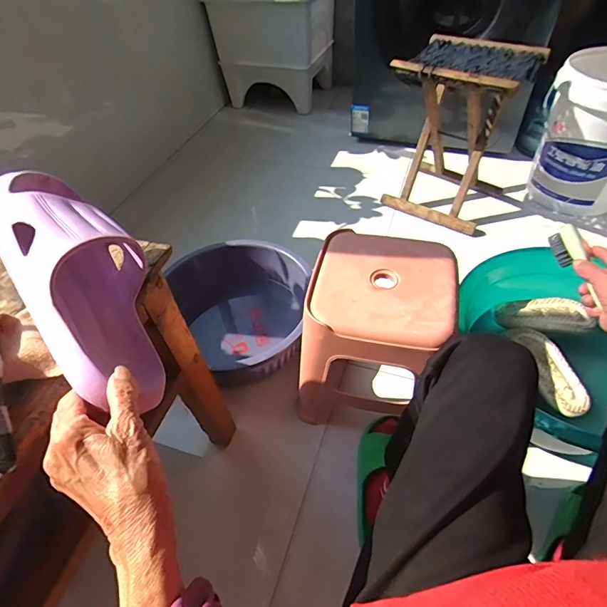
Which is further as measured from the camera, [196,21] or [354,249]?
[196,21]

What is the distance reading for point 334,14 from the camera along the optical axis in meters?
1.708

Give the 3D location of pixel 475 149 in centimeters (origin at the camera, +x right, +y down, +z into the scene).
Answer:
(49.5, -44.2, 115.0)

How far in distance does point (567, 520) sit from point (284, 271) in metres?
0.741

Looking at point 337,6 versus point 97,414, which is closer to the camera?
point 97,414

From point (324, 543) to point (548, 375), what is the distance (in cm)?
54.8

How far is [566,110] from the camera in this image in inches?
43.62

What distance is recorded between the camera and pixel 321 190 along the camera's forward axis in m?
1.376

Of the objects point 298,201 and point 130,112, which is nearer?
point 298,201

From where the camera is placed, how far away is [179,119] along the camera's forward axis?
1901 mm

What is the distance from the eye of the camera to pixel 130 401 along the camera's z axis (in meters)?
0.292

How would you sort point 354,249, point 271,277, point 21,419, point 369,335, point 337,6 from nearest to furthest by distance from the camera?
point 21,419
point 369,335
point 354,249
point 271,277
point 337,6

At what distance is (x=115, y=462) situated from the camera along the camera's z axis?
0.257 metres

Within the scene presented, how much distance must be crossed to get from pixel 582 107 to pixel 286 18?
103.2cm

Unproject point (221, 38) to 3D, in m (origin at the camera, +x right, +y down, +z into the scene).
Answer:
(-0.336, -1.085, 1.634)

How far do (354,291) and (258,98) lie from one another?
1494 millimetres

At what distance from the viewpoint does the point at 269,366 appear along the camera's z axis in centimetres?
84.6

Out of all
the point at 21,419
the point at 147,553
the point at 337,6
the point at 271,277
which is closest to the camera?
the point at 147,553

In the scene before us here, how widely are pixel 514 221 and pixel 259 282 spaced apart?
819 millimetres

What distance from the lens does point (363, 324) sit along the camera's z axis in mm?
618

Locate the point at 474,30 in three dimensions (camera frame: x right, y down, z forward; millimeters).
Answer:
(551, -879, 1286)

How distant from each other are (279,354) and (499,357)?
0.486 m

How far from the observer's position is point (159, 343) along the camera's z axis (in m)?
0.524
